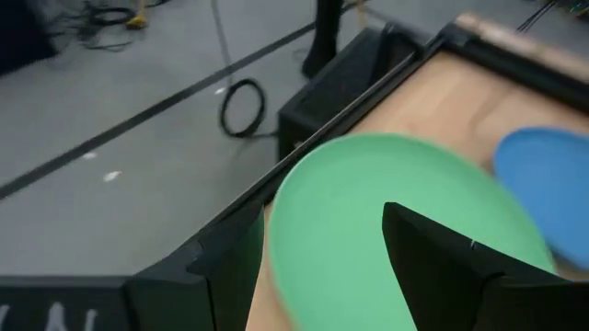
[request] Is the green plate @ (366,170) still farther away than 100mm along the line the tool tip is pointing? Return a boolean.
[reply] True
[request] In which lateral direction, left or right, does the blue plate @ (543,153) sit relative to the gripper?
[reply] Right
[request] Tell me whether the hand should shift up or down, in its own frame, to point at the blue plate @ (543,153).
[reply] Down
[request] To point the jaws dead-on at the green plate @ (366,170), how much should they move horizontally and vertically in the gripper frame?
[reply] 7cm to the right, then 6cm down
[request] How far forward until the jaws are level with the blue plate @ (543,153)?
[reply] 28cm
